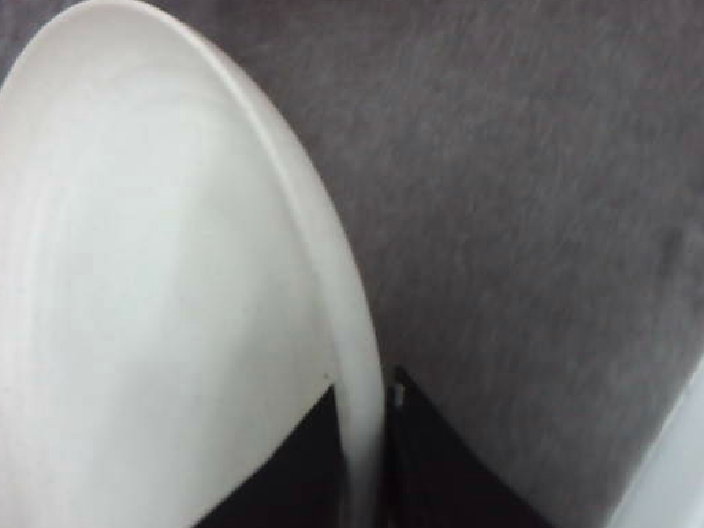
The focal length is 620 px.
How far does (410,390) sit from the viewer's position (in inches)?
3.92

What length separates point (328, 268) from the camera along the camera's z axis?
3.86 inches

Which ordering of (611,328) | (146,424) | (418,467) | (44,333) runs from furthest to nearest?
1. (44,333)
2. (146,424)
3. (611,328)
4. (418,467)

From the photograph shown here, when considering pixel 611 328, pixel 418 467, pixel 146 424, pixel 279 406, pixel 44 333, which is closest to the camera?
pixel 418 467

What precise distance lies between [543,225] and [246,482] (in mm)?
124

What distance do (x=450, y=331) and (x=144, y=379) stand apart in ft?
0.298

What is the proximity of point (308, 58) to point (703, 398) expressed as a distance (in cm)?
15.4

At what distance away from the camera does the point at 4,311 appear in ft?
0.746

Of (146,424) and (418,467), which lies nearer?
(418,467)

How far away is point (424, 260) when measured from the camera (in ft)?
0.607

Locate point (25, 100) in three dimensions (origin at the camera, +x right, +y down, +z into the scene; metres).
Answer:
(-0.102, -0.051, 0.197)

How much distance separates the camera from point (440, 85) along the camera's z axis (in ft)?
0.614

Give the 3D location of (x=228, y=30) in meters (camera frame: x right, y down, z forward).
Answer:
(-0.044, -0.083, 0.220)

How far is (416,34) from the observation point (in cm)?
19.1

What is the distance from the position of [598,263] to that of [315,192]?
97mm

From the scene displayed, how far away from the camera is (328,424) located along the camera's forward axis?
0.087m

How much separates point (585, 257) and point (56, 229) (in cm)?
16.9

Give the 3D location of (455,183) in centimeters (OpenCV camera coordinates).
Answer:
(3.1, -2.4, 18.3)

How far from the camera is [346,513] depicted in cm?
8.7

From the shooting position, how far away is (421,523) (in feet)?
0.251

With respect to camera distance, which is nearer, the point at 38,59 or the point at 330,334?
the point at 330,334

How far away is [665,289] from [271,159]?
0.112 meters
